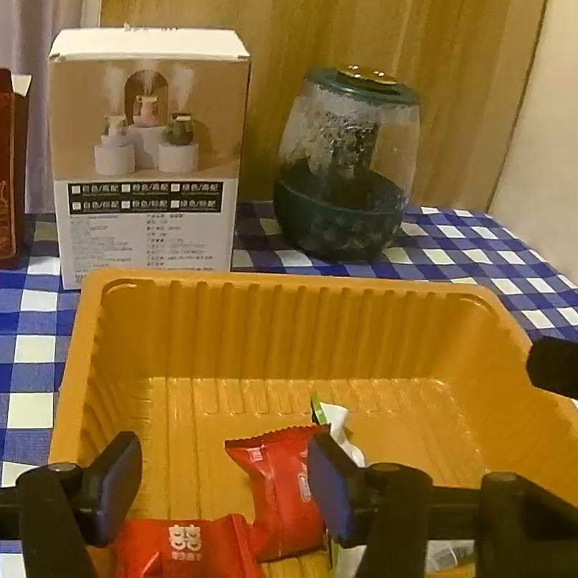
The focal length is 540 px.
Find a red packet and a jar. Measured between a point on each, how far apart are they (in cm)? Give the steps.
Red packet: pixel (286, 528), depth ~ 22.8 cm
Jar: pixel (349, 140), depth ~ 41.2 cm
Offset across the image ~ 25.0 cm
Depth offset = 41.2 - 22.8 = 18.4 cm
Distance = sqrt(offset across the image**2 + depth offset**2) = sqrt(25.0**2 + 18.4**2) = 31.0 cm
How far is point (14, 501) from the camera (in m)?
0.088
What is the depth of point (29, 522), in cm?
7.8
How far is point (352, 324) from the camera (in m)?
0.339
